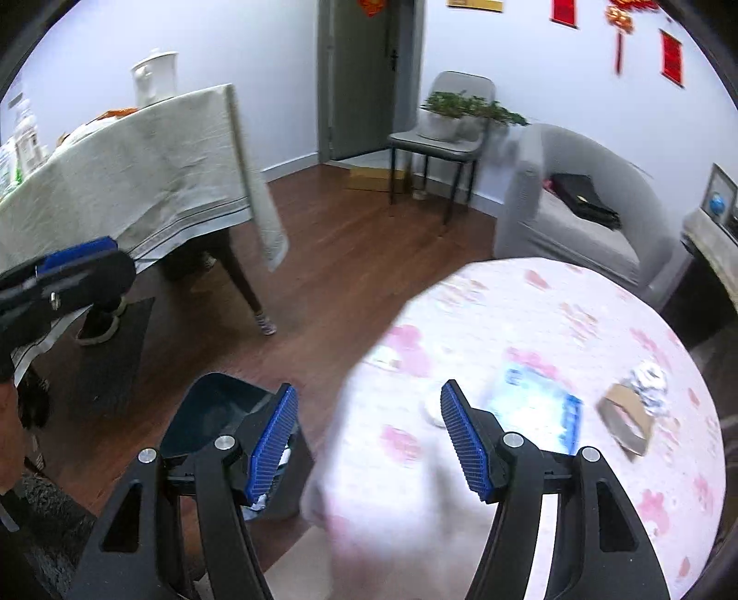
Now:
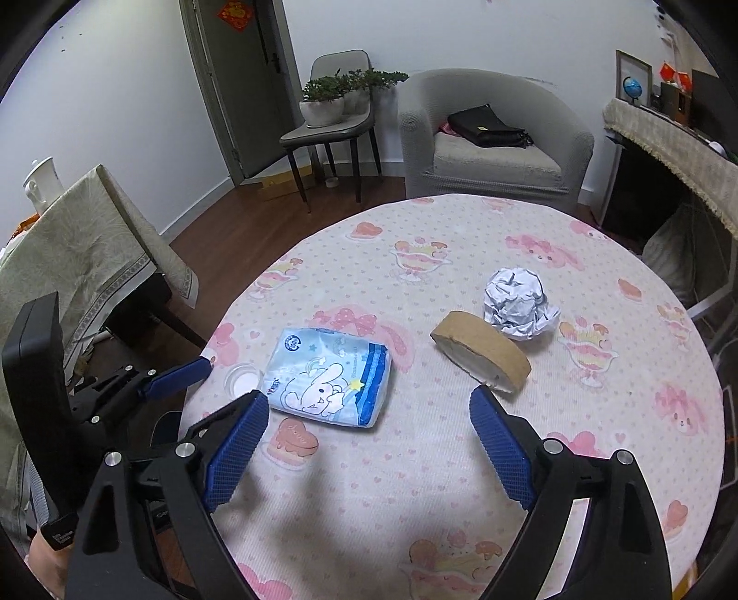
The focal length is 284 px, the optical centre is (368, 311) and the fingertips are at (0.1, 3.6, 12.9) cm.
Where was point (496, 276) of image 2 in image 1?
[641, 365]
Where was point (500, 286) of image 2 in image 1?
[646, 375]
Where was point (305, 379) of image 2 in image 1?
[522, 415]
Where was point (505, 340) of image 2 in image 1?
[645, 417]
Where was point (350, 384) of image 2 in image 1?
[555, 427]
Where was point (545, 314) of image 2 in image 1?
[664, 403]
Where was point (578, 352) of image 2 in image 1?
[664, 436]
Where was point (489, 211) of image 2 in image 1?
[618, 298]
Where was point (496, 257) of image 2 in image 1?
[626, 344]
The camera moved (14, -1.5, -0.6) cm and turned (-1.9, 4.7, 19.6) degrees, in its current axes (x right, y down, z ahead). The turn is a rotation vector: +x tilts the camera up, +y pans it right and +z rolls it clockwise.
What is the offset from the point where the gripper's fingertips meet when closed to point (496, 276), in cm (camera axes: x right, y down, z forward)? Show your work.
In image 1: (641, 365)
Lens distortion: too large to triangulate
Estimated depth: about 18.5 cm
Right of the camera: about 9.0 cm
Down from the camera: about -2.4 cm
From the fingertips = (right, down, depth) - fingertips = (9.0, -2.4, 18.5) - (0.1, 3.6, 12.9) = (8.9, -6.0, 5.6) cm
Between the fingers? no
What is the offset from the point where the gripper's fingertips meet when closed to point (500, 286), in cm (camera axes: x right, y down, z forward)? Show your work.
In image 1: (646, 375)
Lens distortion: too large to triangulate
Estimated depth: about 17.3 cm
Right of the camera: about 8.8 cm
Down from the camera: about -1.6 cm
From the fingertips = (right, down, depth) - fingertips = (8.8, -1.6, 17.3) - (0.1, 3.6, 12.9) = (8.7, -5.2, 4.4) cm
Between the fingers? no
